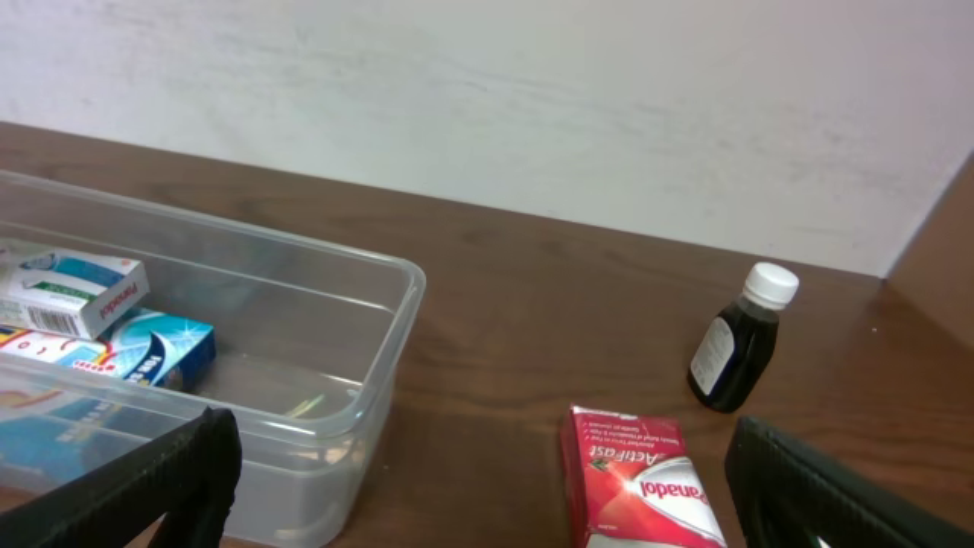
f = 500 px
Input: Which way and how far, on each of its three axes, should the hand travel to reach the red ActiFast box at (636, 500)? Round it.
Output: 8 centimetres to the right, 14 centimetres down, 11 centimetres forward
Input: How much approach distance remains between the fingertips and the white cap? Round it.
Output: Approximately 22 centimetres
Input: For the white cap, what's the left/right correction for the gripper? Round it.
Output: 19 centimetres to the right
